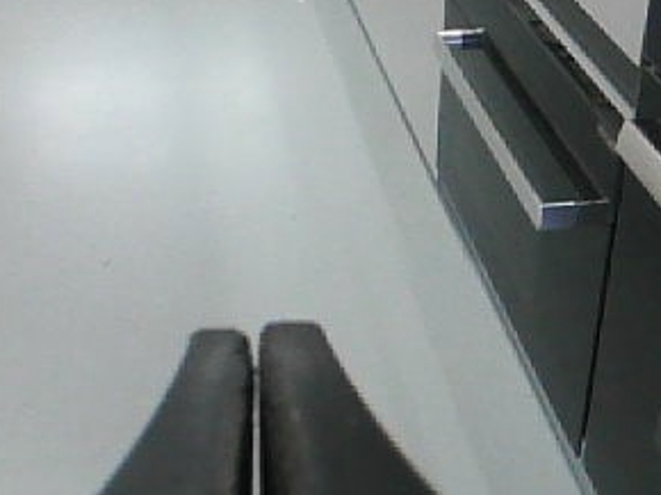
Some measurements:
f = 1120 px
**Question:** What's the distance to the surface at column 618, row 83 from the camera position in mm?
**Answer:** 1005 mm.

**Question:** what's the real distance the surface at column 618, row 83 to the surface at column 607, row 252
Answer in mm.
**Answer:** 182 mm.

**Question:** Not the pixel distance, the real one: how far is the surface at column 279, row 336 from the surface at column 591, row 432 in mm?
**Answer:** 1157 mm.

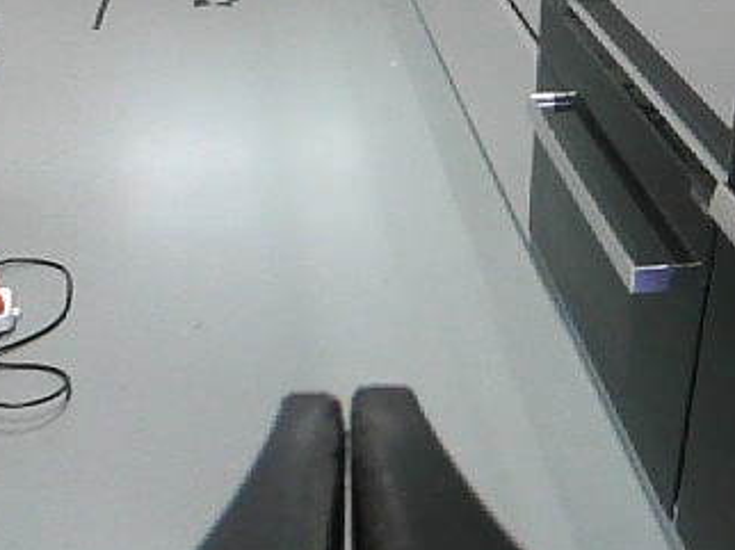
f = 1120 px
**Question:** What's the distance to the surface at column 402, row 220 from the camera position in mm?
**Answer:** 2011 mm.

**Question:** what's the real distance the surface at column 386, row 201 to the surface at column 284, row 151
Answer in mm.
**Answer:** 294 mm.

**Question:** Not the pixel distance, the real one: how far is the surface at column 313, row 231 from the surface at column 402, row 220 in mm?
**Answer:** 162 mm.

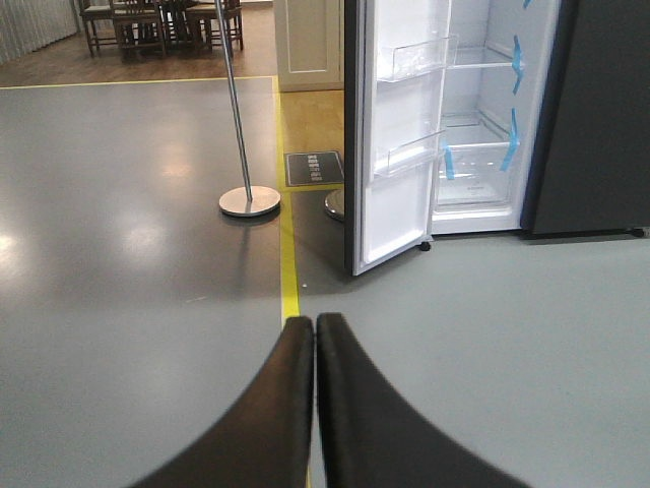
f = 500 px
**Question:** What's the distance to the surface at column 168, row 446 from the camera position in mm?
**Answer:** 1150 mm.

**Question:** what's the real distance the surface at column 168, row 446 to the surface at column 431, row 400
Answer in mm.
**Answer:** 627 mm.

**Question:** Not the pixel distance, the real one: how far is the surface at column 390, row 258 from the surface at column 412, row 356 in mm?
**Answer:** 483 mm.

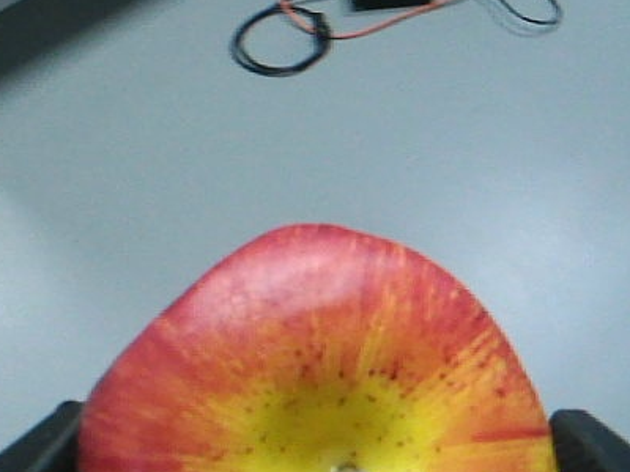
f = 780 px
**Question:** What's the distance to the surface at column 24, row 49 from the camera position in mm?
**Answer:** 1578 mm.

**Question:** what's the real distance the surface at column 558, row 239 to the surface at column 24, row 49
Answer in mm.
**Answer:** 1093 mm.

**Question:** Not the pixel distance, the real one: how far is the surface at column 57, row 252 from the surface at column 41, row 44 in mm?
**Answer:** 504 mm.

